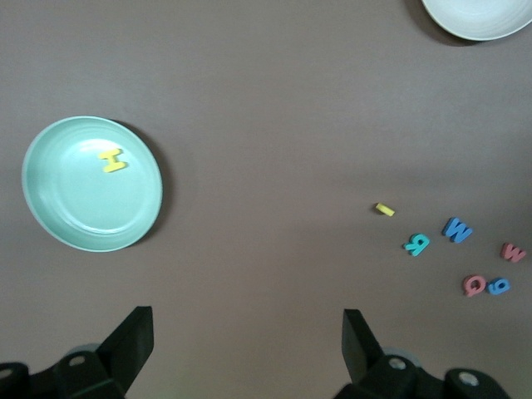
Estimate where the blue letter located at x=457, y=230 is relative to the camera in 3D, returning x, y, z in cm with axes x right, y down, z forward.
(30.0, 4.4, 50.8)
